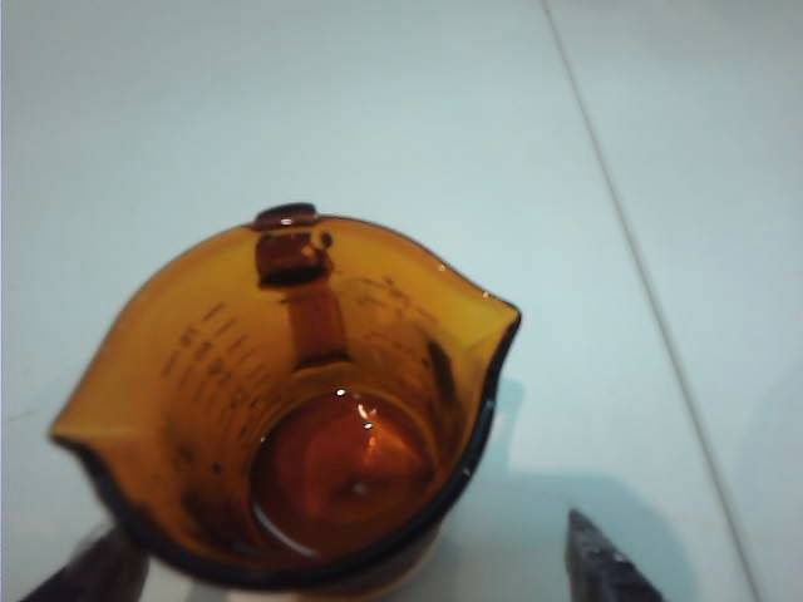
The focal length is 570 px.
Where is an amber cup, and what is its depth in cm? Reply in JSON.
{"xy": [303, 401], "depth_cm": 14.4}
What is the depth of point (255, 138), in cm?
20.1
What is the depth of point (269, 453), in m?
0.138
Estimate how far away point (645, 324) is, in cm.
15.7
